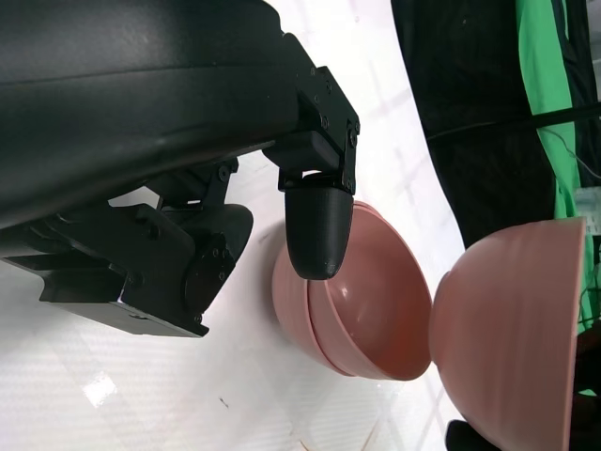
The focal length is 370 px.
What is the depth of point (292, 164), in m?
0.127
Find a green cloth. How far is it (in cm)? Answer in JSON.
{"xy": [541, 58], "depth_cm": 66.4}
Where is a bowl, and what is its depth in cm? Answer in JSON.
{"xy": [370, 312], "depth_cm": 30.7}
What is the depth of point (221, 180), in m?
0.152
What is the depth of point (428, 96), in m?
0.778
